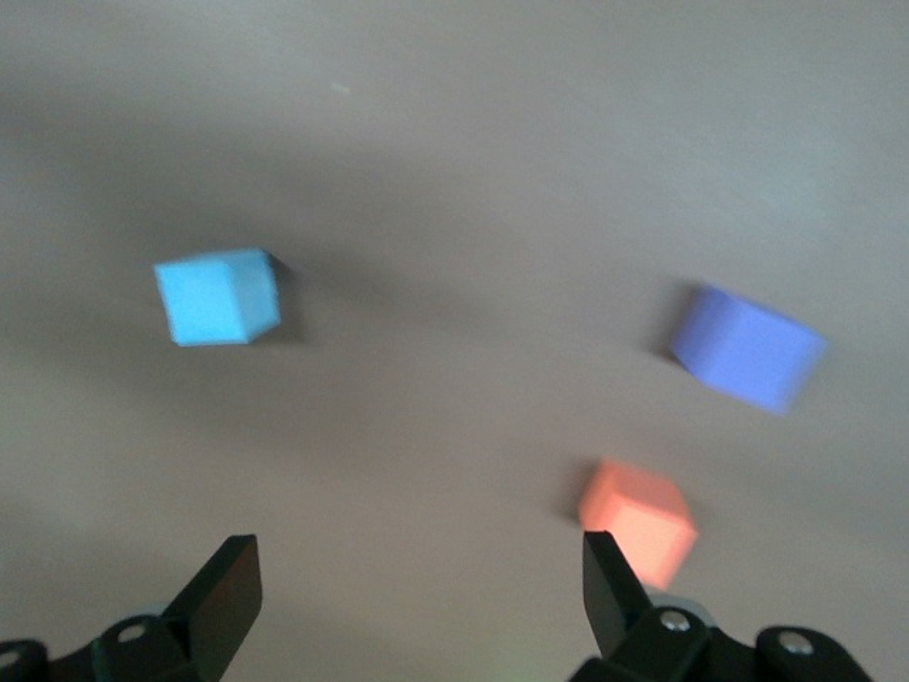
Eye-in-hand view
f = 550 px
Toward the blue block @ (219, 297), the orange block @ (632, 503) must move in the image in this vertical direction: up.
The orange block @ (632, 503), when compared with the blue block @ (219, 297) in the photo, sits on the right.
